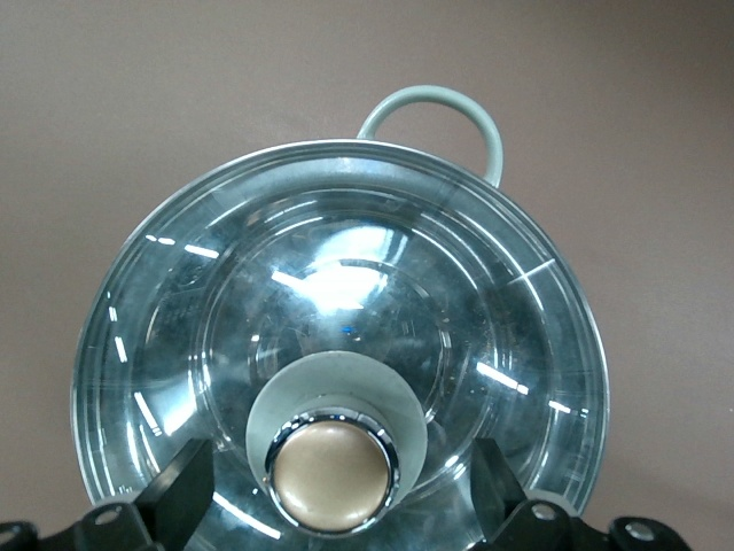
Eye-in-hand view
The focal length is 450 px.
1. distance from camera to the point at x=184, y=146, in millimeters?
325
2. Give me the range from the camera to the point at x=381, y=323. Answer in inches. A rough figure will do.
8
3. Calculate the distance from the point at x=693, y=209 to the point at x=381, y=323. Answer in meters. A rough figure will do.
0.29
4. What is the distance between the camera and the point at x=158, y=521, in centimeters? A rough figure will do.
11
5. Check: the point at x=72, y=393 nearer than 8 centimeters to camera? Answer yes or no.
no
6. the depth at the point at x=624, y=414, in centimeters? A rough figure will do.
35
